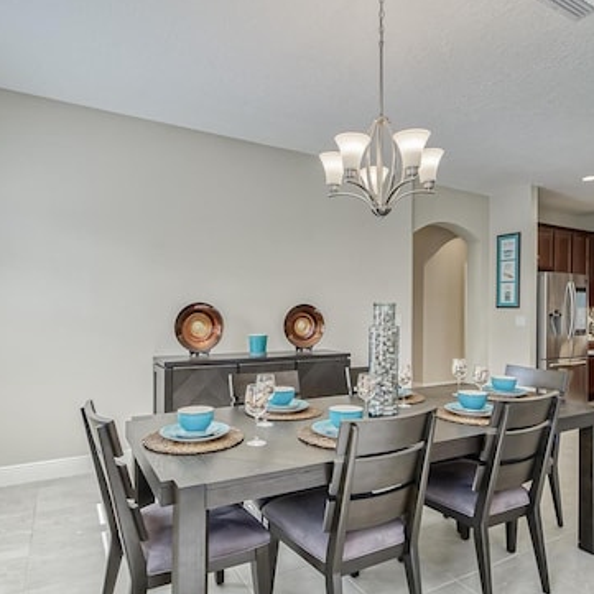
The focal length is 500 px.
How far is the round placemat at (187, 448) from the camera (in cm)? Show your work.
Opposite edges: (142, 445), (243, 440)
True size ≈ 38.9 cm
Size in pixels = √((243 - 142)² + (445 - 440)²) = 101 px
Distance from the camera = focal length · true size / size in pixels = 500 · 38.9 / 101 = 192.6 cm
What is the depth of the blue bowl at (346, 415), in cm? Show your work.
Opposite edges: (328, 420), (362, 407)
True size ≈ 16.6 cm
Size in pixels = √((362 - 328)² + (420 - 407)²) = 36 px
Distance from the camera = focal length · true size / size in pixels = 500 · 16.6 / 36 = 230.6 cm
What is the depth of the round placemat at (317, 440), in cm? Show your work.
Opposite edges: (297, 433), (336, 447)
True size ≈ 16.3 cm
Size in pixels = √((336 - 297)² + (447 - 433)²) = 41 px
Distance from the camera = focal length · true size / size in pixels = 500 · 16.3 / 41 = 198.8 cm
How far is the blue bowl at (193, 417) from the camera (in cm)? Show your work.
Opposite edges: (176, 418), (214, 418)
True size ≈ 15.0 cm
Size in pixels = 214 - 176 = 38 px
Distance from the camera = focal length · true size / size in pixels = 500 · 15.0 / 38 = 197.4 cm
